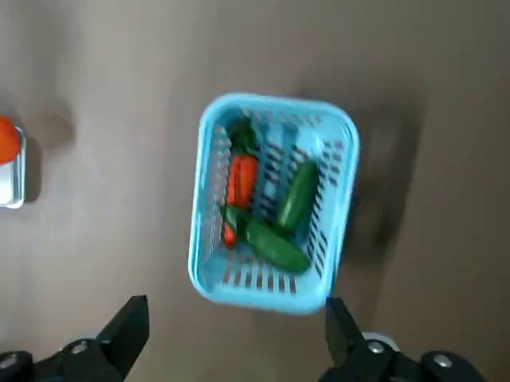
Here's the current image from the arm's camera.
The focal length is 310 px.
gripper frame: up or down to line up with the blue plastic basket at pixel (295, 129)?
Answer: Up.
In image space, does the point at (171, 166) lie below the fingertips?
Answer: No.
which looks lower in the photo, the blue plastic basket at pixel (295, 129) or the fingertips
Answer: The fingertips.
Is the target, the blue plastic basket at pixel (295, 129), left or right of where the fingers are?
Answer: Right.
